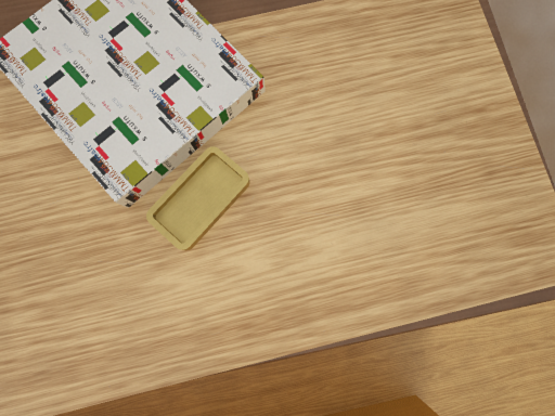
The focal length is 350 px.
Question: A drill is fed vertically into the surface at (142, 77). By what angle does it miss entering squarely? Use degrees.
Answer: 0

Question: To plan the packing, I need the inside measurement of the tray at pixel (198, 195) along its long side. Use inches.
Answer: 4

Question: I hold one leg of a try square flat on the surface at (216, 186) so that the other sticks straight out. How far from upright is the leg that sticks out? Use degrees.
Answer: 0

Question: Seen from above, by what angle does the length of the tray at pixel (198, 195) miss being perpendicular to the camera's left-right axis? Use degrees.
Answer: 41

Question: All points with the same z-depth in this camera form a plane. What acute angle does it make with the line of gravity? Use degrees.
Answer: 80

